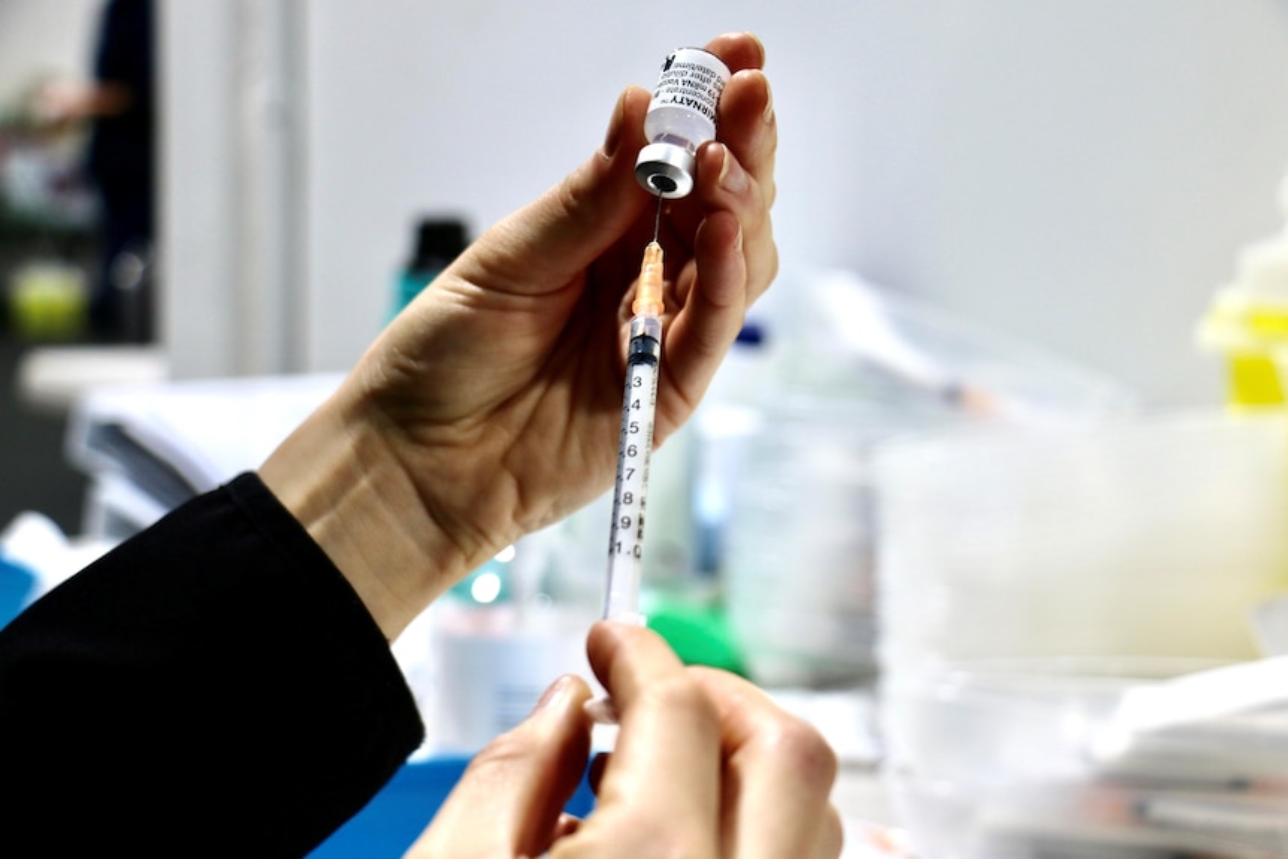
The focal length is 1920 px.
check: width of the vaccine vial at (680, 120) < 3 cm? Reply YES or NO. YES.
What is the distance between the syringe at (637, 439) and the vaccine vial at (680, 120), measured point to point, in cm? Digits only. 8.3
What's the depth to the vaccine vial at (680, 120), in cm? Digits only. 49.3
